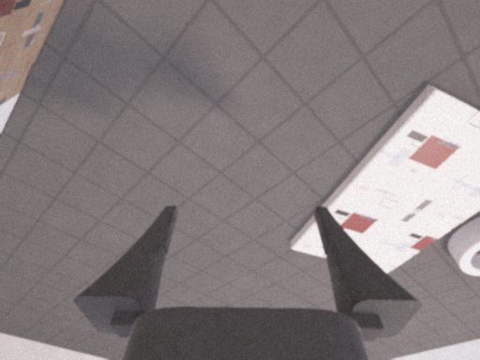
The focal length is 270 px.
For the fingers to line up with the book at pixel (409, 183), the hand should shift 15.2 cm to the right.
With respect to the gripper tips, the lateral displacement of the spot at (266, 249) is 2.8 cm to the right.
The spot at (455, 236) lies to the gripper's right.
The distance separating the spot at (327, 0) from the fingertips is 13.9 cm.
